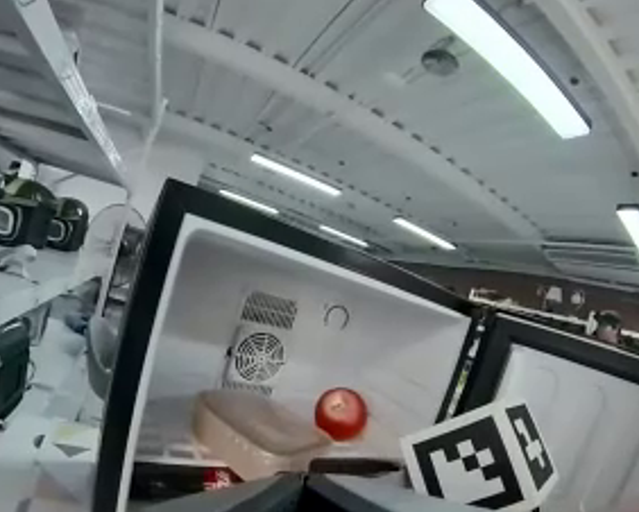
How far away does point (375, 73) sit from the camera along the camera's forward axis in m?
2.50

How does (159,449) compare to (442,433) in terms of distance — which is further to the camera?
(159,449)

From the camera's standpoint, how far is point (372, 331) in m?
0.57

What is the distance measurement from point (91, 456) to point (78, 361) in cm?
96.8

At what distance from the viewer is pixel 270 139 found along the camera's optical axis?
161.11 inches

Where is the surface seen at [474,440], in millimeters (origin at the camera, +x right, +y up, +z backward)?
(90, -102, -169)

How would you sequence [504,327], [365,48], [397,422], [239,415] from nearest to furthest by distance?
[239,415] → [504,327] → [397,422] → [365,48]

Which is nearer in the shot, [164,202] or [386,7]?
[164,202]

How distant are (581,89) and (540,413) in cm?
233.2

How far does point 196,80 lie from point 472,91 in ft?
8.25

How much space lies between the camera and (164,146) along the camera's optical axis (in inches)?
177.29

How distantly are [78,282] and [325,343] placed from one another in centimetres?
97.1

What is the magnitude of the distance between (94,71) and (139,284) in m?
1.61

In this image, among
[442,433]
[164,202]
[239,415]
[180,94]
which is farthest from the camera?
[180,94]

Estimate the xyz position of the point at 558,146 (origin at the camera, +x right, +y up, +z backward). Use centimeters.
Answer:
(188.0, 91.5, -243.4)

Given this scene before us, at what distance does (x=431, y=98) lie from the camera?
2573 mm

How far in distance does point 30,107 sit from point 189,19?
222.1 cm

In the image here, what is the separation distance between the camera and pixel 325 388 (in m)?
0.56

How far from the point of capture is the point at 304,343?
55.1cm

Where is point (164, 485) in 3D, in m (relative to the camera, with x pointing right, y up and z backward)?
(-0.220, -0.323, -0.388)

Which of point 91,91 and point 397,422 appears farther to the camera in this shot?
point 91,91

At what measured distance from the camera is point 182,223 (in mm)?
257

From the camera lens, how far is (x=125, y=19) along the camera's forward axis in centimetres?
90.5
